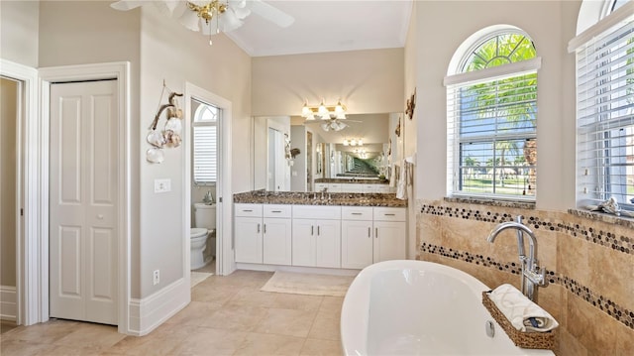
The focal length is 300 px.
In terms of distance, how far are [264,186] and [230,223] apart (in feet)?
2.52

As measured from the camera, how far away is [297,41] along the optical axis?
374 cm

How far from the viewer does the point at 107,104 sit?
2.36m

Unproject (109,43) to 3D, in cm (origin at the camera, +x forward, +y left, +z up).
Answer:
(231, 158, 103)

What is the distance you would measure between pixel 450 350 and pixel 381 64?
3160mm

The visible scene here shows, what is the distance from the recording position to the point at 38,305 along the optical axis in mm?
2443

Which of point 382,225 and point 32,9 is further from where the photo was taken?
point 382,225

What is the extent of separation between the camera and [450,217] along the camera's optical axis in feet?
7.75

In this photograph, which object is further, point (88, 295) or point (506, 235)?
point (88, 295)

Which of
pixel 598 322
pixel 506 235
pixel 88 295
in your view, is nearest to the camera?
pixel 598 322

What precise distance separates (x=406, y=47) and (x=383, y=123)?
0.93m

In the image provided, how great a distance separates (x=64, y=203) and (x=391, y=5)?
336cm

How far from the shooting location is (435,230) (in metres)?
2.46

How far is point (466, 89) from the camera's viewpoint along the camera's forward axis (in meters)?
2.40

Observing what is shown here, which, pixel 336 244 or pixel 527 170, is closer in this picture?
pixel 527 170

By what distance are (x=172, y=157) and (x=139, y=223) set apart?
615 mm

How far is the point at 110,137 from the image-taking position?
2.36 meters

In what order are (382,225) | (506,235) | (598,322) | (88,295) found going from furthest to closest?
(382,225), (88,295), (506,235), (598,322)

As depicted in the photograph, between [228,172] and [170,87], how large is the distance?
1.21 meters

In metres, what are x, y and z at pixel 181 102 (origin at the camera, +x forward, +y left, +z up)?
(2.68, 1.20, 0.67)

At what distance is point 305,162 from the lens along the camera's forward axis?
13.7 feet

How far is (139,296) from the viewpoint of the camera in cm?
229

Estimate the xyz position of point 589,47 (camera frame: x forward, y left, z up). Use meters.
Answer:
(1.67, -1.50, 0.72)
